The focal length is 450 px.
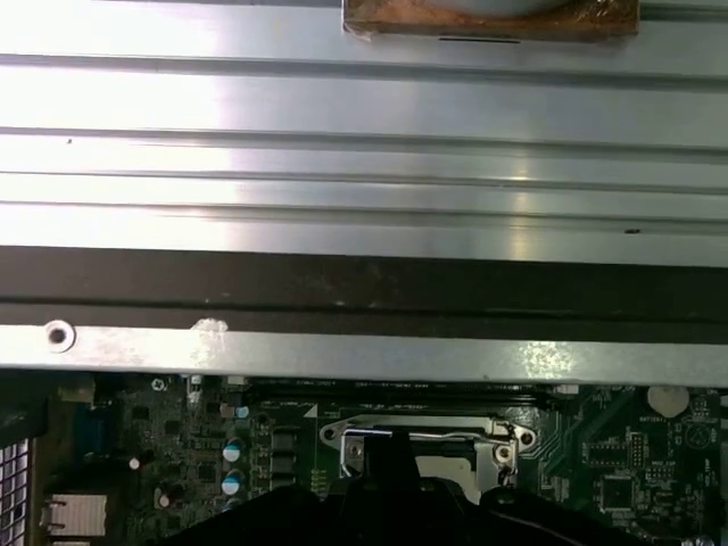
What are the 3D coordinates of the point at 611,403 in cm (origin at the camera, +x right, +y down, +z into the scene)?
(12.1, 6.1, 21.7)

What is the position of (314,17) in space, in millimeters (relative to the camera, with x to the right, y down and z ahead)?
(-26, -142, 244)

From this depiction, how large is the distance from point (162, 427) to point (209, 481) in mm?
34

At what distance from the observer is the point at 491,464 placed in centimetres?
20.8

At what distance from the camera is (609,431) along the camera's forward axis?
0.710 feet

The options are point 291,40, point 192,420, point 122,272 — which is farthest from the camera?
point 291,40

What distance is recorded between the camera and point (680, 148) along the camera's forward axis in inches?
9.85

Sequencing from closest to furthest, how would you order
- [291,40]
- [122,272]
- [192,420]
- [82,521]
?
[122,272], [82,521], [192,420], [291,40]

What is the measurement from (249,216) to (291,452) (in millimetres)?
125

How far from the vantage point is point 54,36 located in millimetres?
242

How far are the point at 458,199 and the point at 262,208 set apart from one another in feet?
0.356

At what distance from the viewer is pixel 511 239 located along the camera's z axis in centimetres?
24.8

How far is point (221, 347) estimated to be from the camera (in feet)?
0.221

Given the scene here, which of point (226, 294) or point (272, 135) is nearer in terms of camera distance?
point (226, 294)

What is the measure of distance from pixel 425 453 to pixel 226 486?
0.092 meters

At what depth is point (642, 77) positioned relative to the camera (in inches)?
9.77

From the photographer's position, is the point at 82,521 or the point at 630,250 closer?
the point at 82,521

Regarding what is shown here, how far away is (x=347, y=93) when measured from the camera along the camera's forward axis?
0.804 ft

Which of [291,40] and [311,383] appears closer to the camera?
[311,383]

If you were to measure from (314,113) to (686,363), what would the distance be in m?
0.218

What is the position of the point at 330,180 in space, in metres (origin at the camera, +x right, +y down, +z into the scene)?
(-0.017, -0.053, 0.248)

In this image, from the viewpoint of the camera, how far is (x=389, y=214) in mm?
250

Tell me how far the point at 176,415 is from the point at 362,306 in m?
0.182
